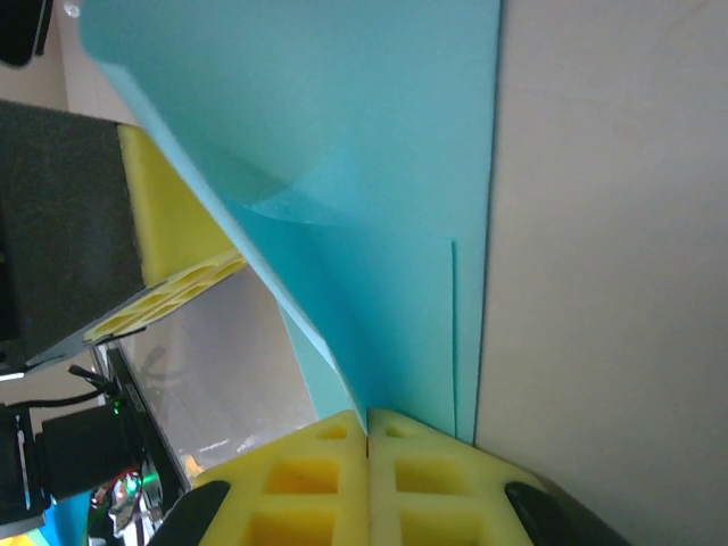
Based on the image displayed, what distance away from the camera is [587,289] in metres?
0.059

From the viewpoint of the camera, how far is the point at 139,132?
0.094 metres

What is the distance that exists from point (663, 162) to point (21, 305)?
12.0 centimetres

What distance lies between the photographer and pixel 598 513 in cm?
6.2

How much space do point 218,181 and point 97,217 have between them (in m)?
0.027

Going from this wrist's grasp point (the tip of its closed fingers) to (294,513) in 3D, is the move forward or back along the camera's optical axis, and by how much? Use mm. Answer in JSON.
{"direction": "back", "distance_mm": 35}

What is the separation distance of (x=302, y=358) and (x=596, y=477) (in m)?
0.079

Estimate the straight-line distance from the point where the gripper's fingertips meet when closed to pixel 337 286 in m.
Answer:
0.032

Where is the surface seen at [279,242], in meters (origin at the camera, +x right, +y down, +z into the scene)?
(-0.018, -0.007, 0.100)

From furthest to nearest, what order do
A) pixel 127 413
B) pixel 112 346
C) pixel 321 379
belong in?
pixel 112 346, pixel 127 413, pixel 321 379

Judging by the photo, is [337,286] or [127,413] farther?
[127,413]

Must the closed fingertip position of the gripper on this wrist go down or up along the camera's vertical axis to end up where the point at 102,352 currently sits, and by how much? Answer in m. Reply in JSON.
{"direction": "down", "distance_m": 0.053}

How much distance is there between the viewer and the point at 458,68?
6.9 centimetres

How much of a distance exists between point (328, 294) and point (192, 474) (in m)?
0.215

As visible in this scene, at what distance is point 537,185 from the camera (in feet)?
0.207

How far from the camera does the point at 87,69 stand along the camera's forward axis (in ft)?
1.181

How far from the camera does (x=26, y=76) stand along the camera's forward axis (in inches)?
18.89

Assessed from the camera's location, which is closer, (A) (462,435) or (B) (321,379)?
(A) (462,435)

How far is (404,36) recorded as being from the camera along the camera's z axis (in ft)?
0.241

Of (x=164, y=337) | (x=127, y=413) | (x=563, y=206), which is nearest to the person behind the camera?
(x=563, y=206)

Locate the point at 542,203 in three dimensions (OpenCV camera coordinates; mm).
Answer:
(25, -10, 63)

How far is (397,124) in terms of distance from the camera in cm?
7.9

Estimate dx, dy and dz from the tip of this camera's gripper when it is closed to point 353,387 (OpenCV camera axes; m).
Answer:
(-0.003, -0.009, 0.001)

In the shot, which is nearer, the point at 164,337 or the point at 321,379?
the point at 321,379

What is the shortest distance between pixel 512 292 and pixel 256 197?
6.1 centimetres

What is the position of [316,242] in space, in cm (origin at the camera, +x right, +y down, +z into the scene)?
(-1.0, -0.7, 10.0)

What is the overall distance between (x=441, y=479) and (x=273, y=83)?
0.266 feet
